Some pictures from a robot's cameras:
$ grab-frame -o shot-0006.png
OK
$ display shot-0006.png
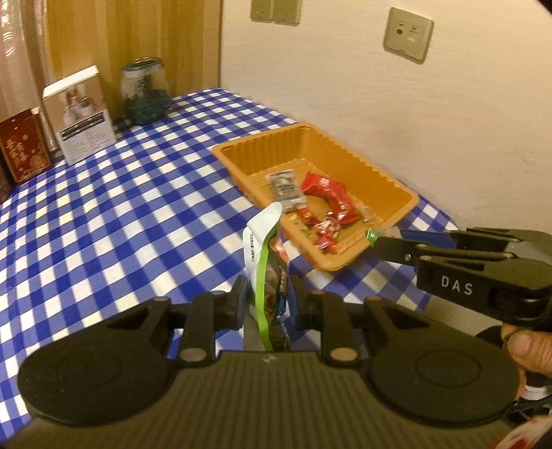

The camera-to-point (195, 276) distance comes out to 306 mm.
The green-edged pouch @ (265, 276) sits 140 mm from the camera.
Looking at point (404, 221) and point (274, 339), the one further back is point (404, 221).
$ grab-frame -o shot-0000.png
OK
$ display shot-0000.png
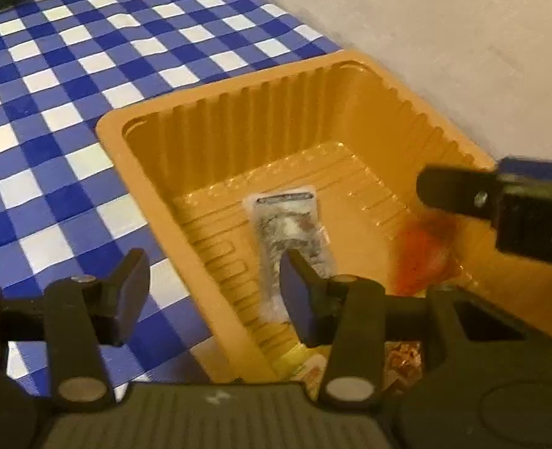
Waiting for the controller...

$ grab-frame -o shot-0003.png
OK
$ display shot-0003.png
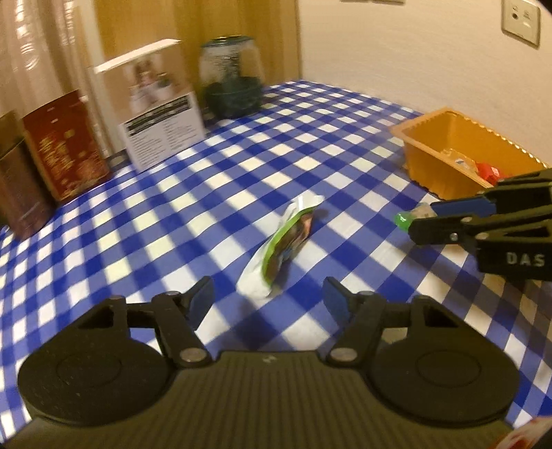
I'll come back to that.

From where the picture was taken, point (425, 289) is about 189 mm away.
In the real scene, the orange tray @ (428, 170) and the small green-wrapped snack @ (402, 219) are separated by 141 mm, point to point.
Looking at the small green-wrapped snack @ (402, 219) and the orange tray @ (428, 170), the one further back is the orange tray.
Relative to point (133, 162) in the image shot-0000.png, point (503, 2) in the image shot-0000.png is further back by 87 mm.
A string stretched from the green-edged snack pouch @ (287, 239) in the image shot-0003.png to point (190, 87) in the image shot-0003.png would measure 298 mm.
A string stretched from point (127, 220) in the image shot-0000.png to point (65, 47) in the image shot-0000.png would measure 211 mm.
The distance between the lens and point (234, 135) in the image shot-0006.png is 549 mm.
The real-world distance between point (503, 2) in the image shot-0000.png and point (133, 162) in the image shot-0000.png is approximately 311 mm.
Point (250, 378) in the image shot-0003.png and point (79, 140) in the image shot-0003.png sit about 411 mm from each other.
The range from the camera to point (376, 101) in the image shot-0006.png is 437 mm.
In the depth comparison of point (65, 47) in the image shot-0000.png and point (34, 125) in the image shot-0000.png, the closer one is point (34, 125) in the image shot-0000.png.
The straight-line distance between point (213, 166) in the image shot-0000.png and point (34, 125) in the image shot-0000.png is 146 mm.
